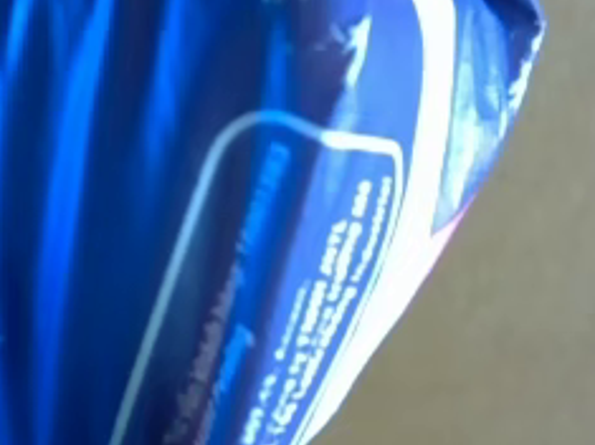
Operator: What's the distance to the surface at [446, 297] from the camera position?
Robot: 34.0 cm.
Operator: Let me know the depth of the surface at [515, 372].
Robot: 38.3 cm.
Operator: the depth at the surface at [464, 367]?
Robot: 38.1 cm.
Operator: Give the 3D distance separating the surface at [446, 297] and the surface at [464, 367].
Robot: 5.4 cm.
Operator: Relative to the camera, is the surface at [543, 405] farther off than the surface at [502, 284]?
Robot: Yes.
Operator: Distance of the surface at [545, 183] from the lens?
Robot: 28.2 cm.
